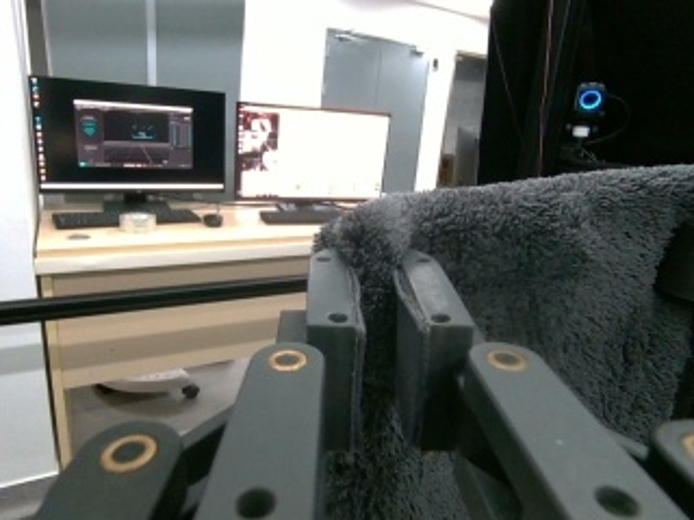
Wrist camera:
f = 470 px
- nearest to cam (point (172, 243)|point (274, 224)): Point (172, 243).
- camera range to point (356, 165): 1.9 m.
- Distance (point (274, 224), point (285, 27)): 2.2 m.
